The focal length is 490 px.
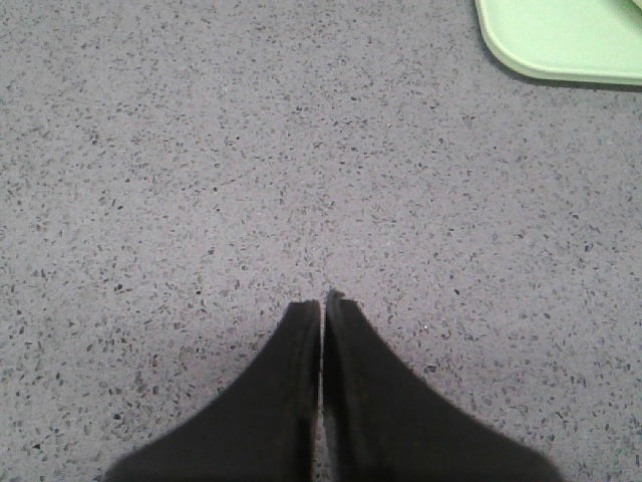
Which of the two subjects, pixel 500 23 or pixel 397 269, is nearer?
pixel 397 269

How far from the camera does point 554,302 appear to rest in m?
0.227

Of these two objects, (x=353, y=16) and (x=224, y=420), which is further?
(x=353, y=16)

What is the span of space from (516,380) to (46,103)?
0.258m

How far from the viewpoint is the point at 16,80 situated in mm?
256

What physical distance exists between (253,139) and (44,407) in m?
0.147

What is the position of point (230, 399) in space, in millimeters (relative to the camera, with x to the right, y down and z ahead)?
(-14, 27, 73)

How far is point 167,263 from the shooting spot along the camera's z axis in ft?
0.715

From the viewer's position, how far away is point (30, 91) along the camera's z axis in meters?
0.254

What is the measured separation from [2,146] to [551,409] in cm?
27.5

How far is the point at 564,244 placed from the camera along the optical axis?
242 mm

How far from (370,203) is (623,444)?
0.479ft

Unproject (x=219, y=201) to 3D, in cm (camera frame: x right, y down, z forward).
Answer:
(-4.9, -0.8, 23.4)

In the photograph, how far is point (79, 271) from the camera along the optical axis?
0.213 m

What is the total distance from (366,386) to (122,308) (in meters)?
0.160

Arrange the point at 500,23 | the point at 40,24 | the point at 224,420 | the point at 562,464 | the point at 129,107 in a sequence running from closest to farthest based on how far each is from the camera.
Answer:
1. the point at 224,420
2. the point at 562,464
3. the point at 129,107
4. the point at 40,24
5. the point at 500,23

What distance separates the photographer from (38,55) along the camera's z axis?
265 mm

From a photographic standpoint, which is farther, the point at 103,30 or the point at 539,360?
the point at 103,30

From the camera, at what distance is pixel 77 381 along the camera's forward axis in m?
0.193

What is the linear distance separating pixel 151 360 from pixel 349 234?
10.1 cm

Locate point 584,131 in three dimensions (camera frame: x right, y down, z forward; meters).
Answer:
(0.147, -0.049, 0.278)

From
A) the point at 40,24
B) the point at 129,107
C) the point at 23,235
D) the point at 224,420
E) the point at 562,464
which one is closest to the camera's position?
the point at 224,420

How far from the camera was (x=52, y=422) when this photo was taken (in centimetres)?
18.6
